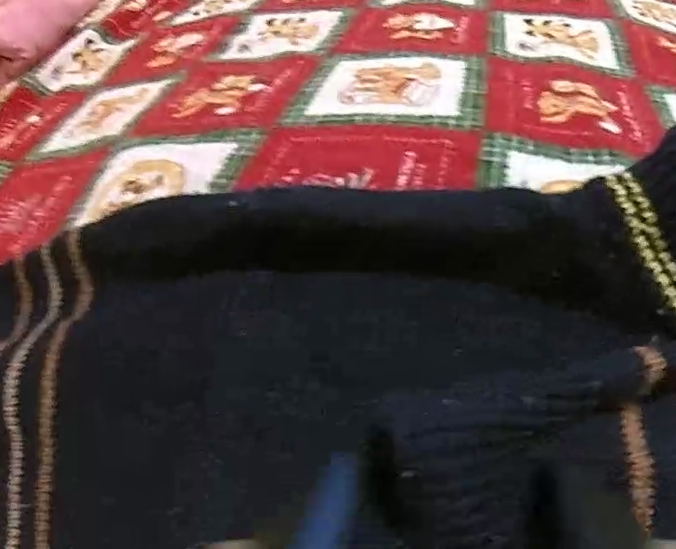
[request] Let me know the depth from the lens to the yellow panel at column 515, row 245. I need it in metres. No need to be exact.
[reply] Not in the image
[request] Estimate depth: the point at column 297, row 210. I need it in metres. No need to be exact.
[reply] 0.14 m
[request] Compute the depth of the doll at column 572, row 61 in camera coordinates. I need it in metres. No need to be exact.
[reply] Not in frame
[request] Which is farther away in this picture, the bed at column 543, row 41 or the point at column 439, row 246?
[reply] The bed at column 543, row 41
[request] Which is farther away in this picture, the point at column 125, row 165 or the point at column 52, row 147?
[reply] The point at column 52, row 147
